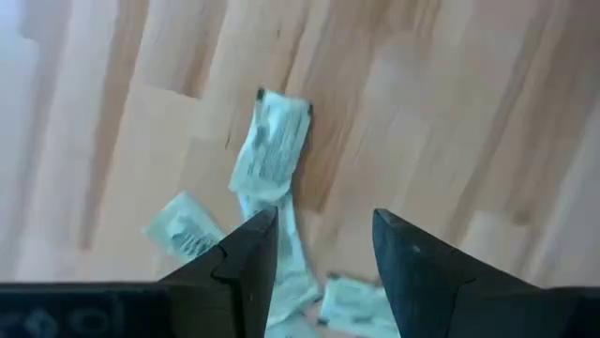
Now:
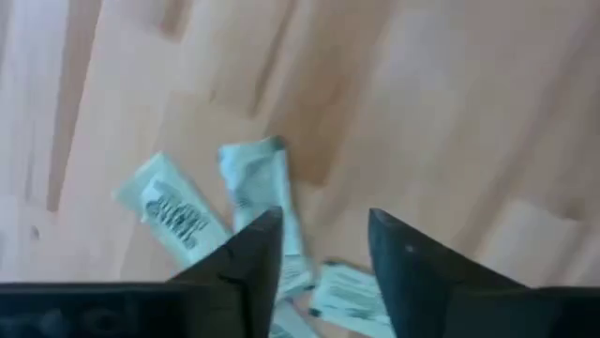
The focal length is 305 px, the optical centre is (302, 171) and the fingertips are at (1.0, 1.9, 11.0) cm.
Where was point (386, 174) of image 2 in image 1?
[374, 198]
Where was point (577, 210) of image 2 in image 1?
[528, 217]
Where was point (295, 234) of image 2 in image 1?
[301, 253]
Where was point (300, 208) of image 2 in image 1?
[304, 231]
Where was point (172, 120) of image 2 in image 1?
[194, 163]
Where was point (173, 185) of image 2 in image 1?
[195, 219]
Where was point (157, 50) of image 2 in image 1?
[180, 105]
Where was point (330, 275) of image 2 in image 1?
[334, 287]
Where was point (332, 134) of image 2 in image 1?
[328, 169]
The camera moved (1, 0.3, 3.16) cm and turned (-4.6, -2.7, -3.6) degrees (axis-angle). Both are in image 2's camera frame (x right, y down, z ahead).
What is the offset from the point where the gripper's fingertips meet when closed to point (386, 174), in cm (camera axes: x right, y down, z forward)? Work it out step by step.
In image 1: (374, 198)
Lens distortion: small
Corrected for the turn = (374, 198) rotated by (4.6, 2.7, 3.6) degrees = (388, 179)
Parallax in y = 179 - 174 = 5 px, too small to triangulate
Estimated depth ≈ 15.2 cm
Right of the camera = (x - centre x) × depth / focal length = (386 - 302) × 15.2 / 305 = 4.2 cm
Down from the camera = (y - centre y) × depth / focal length = (174 - 171) × 15.2 / 305 = 0.1 cm
From the fingertips = (right, down, depth) - fingertips = (4.2, 0.1, 15.2) - (1.0, 1.9, 11.0) = (3.2, -1.8, 4.2) cm
Between the fingers? no
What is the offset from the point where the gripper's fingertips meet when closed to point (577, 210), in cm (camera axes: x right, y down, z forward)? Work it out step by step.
In image 1: (528, 217)
Lens distortion: small
Corrected for the turn = (528, 217) rotated by (4.6, 2.7, 3.6) degrees = (546, 208)
Parallax in x = 546 - 577 = -31 px
Pixels from centre = 546 - 302 = 244 px
Depth = (focal length × move right - pixels from centre × move ahead) / parallax = (305 × 1 - 244 × 3.16) / (-31) = (305 - 771.04) / (-31) = -466.04 / (-31) = 15.0 cm
Right of the camera ≈ 13.7 cm
Down from the camera ≈ 2.0 cm
From the fingertips = (right, down, depth) - fingertips = (13.7, 2.0, 15.0) - (1.0, 1.9, 11.0) = (12.7, 0.1, 4.0) cm
Between the fingers? no
